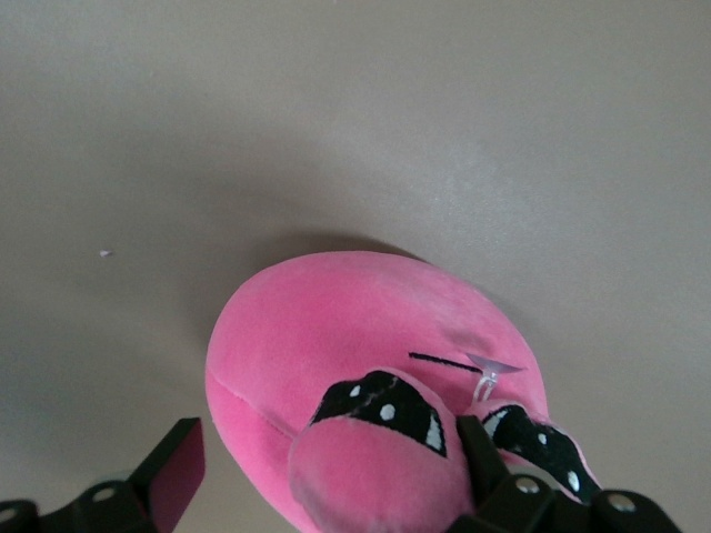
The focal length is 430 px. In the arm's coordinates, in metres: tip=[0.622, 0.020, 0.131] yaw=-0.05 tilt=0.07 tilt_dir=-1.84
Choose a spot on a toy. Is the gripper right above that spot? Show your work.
Toy: at (349, 358)
Where the gripper would land: (329, 424)
Offset right in the image ≈ 0.006 m
Offset up in the image ≈ 0.008 m
Image right, in the arm's axes = (cos(yaw), sin(yaw)) = (cos(-0.05), sin(-0.05)) = (0.999, -0.050)
Image up, in the arm's axes = (-sin(yaw), cos(yaw)) = (0.050, 0.999)
Move = offset right × image right + offset up × image up = 0.006 × (0.999, -0.050) + 0.008 × (0.050, 0.999) = (0.006, 0.008) m
Goal = tip + move = (0.622, 0.020) + (0.006, 0.008) = (0.628, 0.028) m
Length of the move = √(0.006² + 0.008²) = 0.010 m
Lined up (within 0.02 m)? 0.010 < 0.02, so yes
